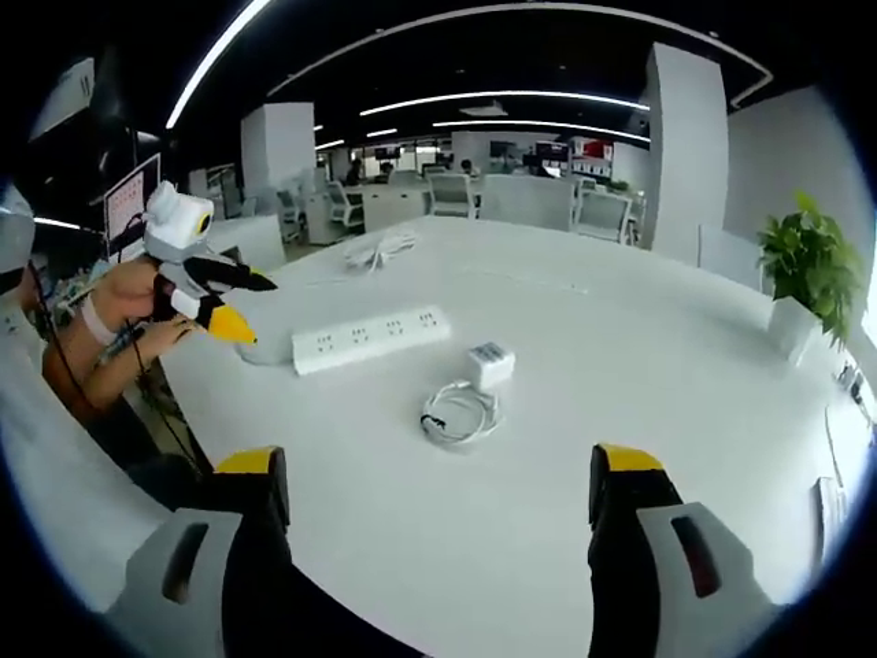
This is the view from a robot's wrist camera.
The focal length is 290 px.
For my lab report, what is the width of the white charger block located at x=491, y=363? Answer in cm.
I'd estimate 4.9 cm.

What's the camera depth reading for the white power strip located at x=346, y=343? Answer in cm.
33.5 cm or so.

